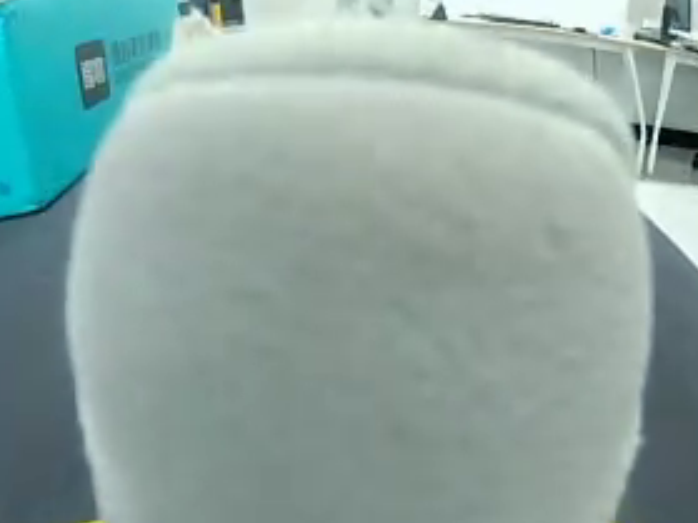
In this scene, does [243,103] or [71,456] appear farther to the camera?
[71,456]

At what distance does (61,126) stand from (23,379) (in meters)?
0.246

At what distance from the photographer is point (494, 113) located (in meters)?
0.041

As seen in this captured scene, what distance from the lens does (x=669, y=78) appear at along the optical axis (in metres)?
2.437

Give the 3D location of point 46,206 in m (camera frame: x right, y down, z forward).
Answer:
(-0.218, -0.046, 0.337)

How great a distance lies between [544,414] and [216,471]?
1.19 inches

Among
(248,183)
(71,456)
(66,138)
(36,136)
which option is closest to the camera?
(248,183)

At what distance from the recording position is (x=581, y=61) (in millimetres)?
2882

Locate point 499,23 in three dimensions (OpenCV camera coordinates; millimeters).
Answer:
(740, -1209, 2384)

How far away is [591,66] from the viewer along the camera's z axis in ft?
9.449

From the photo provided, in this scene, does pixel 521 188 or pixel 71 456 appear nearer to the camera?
pixel 521 188

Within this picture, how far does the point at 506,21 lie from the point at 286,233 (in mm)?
2835

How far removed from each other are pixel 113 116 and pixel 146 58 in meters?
0.116

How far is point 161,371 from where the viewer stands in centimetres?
4.5

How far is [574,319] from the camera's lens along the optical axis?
0.042 meters

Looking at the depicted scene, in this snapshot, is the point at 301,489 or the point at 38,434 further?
the point at 38,434

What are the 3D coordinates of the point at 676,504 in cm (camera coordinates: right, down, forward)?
(10.0, 7.0, 12.4)

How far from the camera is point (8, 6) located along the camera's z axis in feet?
0.862

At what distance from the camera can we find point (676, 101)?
2.888 metres

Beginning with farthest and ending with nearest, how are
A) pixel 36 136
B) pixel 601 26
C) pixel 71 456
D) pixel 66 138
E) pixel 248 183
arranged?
1. pixel 601 26
2. pixel 66 138
3. pixel 36 136
4. pixel 71 456
5. pixel 248 183

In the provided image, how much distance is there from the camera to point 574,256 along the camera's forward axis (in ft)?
0.134

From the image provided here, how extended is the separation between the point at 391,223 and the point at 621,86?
3.513 m

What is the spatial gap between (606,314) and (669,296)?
22.6 centimetres
